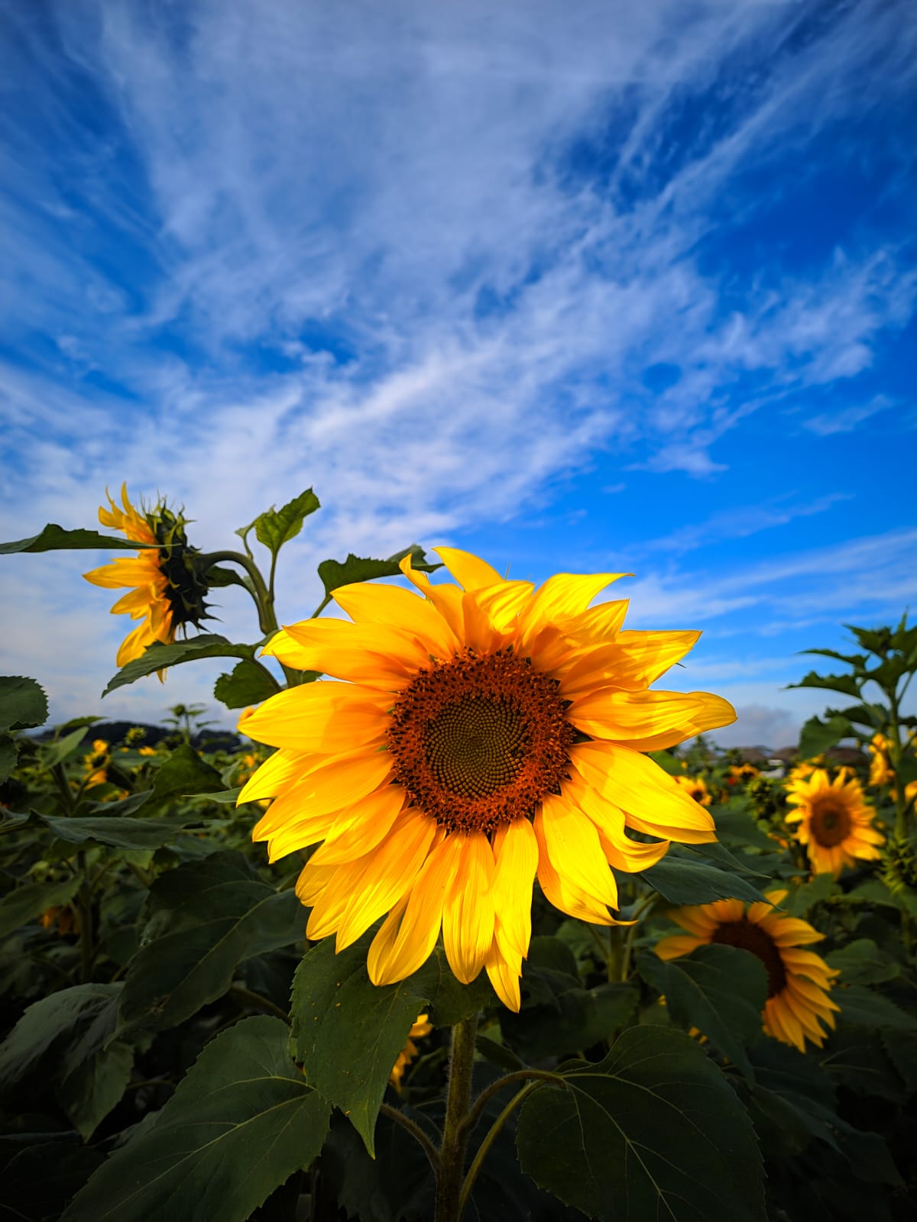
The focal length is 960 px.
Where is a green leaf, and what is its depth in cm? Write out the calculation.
Pixel: (352, 1028)
Edge pixels: (354, 942), (370, 1152)
Size in the image = √((370 - 354)² + (1152 - 942)²) = 211 px
Real size ≈ 9.1 cm
Depth = focal length · real size / size in the image = 960 · 9.1 / 211 = 41.4 cm
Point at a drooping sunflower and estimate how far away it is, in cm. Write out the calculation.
Pixel: (474, 764)
Edge pixels: (257, 837), (719, 698)
Size in the image = √((719 - 257)² + (837 - 698)²) = 482 px
Real size ≈ 22.9 cm
Depth = focal length · real size / size in the image = 960 · 22.9 / 482 = 45.6 cm
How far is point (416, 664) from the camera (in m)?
0.476
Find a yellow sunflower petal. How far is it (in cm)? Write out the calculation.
Pixel: (648, 716)
Edge pixels: (568, 716), (735, 716)
Size in the image = 735 - 568 = 167 px
Real size ≈ 7.6 cm
Depth = focal length · real size / size in the image = 960 · 7.6 / 167 = 43.7 cm
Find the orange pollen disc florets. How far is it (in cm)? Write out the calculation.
Pixel: (480, 741)
Edge pixels: (396, 777), (562, 704)
Size in the image = √((562 - 396)² + (777 - 704)²) = 181 px
Real size ≈ 9.1 cm
Depth = focal length · real size / size in the image = 960 · 9.1 / 181 = 48.3 cm
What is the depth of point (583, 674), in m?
0.455
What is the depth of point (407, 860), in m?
0.471
